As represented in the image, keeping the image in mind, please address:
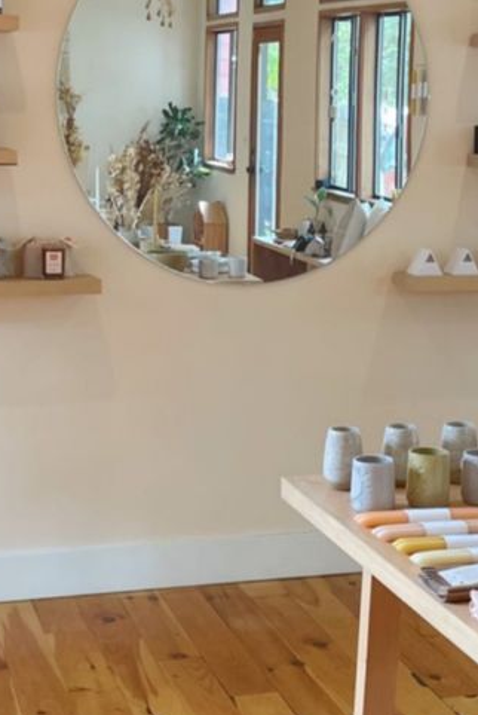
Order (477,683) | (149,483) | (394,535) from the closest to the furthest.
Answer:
1. (394,535)
2. (477,683)
3. (149,483)

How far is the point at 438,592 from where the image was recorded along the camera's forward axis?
6.98 feet

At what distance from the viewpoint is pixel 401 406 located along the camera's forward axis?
14.2 feet

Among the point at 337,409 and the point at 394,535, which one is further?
the point at 337,409

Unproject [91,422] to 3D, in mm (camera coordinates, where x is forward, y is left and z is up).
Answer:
(4112, 410, -178)

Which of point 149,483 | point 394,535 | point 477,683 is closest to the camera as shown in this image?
point 394,535

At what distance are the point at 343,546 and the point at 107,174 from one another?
181 cm

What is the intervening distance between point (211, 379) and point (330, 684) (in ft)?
3.25

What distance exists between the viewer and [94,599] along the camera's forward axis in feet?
13.6

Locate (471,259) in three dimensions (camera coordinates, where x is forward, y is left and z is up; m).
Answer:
(4.21, -0.68, 0.29)

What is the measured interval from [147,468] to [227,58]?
46.6 inches

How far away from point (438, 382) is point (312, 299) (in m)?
0.47

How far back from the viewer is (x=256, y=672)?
363 centimetres

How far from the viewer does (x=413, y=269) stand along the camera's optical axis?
164 inches

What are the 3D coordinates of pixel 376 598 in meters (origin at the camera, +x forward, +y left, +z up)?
(2.53, -0.24, -0.41)

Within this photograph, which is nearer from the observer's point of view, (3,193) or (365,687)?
(365,687)

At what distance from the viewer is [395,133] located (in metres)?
4.16

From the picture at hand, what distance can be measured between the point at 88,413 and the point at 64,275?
44 cm

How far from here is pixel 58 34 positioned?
3877 millimetres

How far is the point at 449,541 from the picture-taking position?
2282 mm

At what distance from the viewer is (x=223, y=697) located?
348 centimetres

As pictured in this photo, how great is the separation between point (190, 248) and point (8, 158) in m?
0.63

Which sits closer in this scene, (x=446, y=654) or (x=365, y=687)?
(x=365, y=687)
